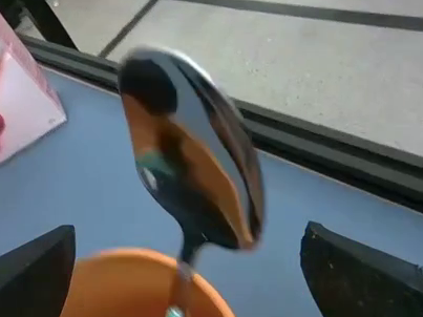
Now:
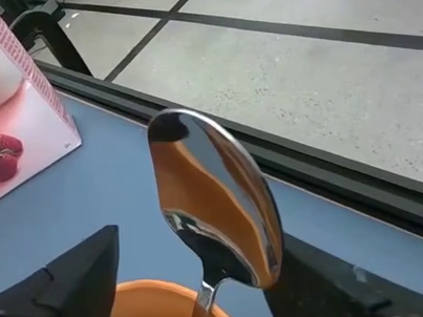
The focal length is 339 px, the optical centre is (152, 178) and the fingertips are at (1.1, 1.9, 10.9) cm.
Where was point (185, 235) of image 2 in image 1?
[161, 197]
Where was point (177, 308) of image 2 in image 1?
[158, 276]
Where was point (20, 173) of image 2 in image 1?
[3, 150]
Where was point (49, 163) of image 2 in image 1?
[33, 139]
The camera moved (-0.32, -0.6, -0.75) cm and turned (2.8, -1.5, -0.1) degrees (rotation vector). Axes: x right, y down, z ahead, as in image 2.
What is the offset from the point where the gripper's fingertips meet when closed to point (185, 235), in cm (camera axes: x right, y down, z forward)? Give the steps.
Match in image 1: (161, 197)
Lens distortion: small
With the camera's turn undone = (161, 197) rotated by (-2.8, 1.5, 0.1) degrees = (170, 214)
Disparity in y = 214 - 235 = -21 px
Pixels from centre = 214 - 178 = 36 px
Depth = (focal length · move down - pixels from centre · move ahead) / disparity = (339 · (-0.6) - 36 · (-0.75)) / (-21) = (-203.4 - (-27)) / (-21) = -176.4 / (-21) = 8.4 cm
Right of the camera = (x - centre x) · depth / focal length = (185 - 152) · 8.4 / 339 = 0.8 cm
Down from the camera = (y - centre y) · depth / focal length = (235 - 178) · 8.4 / 339 = 1.4 cm
Offset = (right, down, depth) - fingertips = (0.8, 1.4, 8.4) - (1.1, 1.9, 10.9) = (-0.3, -0.5, -2.5) cm
Would the fingertips close on that exact spot? maybe
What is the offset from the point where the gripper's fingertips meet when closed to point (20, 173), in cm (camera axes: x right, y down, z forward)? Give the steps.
Match in image 1: (3, 150)
Lens distortion: small
With the camera's turn undone = (3, 150) rotated by (-2.8, 1.5, 0.1) degrees = (14, 167)
Disparity in x = 14 - 20 = -6 px, too small to triangulate
Estimated depth ≈ 31.3 cm
Right of the camera = (x - centre x) · depth / focal length = (20 - 152) · 31.3 / 339 = -12.2 cm
Down from the camera = (y - centre y) · depth / focal length = (173 - 178) · 31.3 / 339 = -0.5 cm
Offset = (right, down, depth) - fingertips = (-12.2, -0.5, 31.3) - (1.1, 1.9, 10.9) = (-13.3, -2.4, 20.4) cm
Would the fingertips close on that exact spot? no
